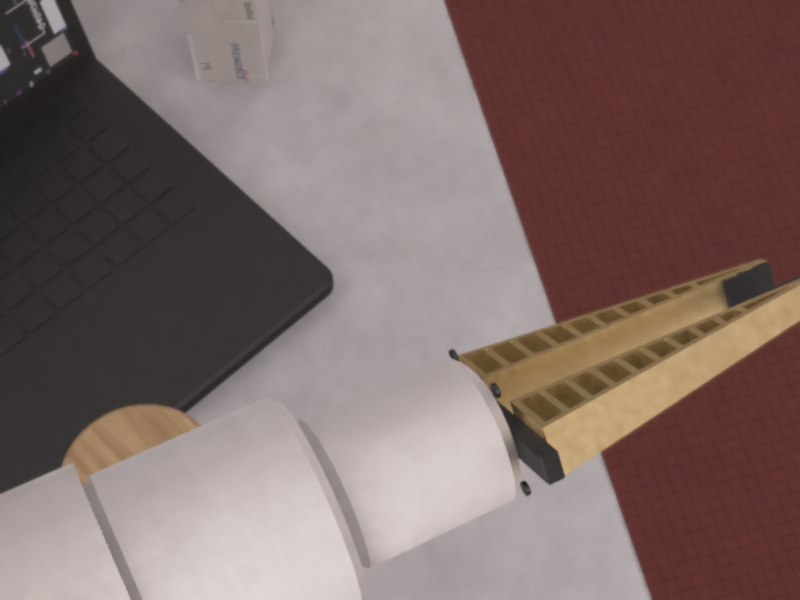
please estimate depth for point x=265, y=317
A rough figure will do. 0.80 metres
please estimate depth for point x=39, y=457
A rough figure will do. 0.76 metres
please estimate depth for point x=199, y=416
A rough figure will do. 0.78 metres
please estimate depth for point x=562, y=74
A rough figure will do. 1.72 metres
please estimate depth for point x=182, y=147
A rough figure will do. 0.85 metres
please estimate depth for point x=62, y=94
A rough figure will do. 0.87 metres
